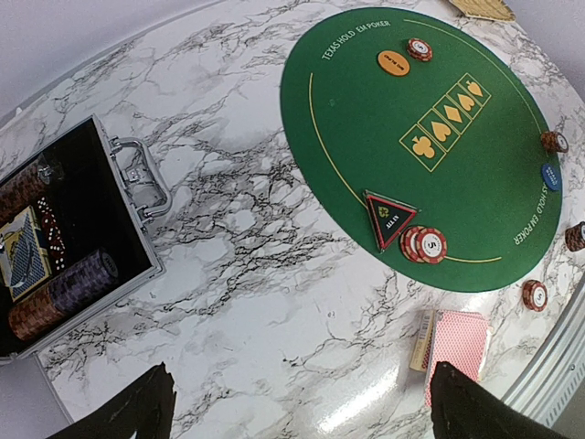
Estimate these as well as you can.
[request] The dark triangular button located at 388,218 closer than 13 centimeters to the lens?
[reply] Nope.
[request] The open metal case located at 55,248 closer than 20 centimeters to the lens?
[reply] Nope.
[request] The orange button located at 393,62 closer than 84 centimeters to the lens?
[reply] Yep.
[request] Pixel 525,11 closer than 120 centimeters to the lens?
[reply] Yep.
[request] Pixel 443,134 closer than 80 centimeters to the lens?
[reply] Yep.
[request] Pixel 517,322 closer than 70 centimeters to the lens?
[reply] Yep.
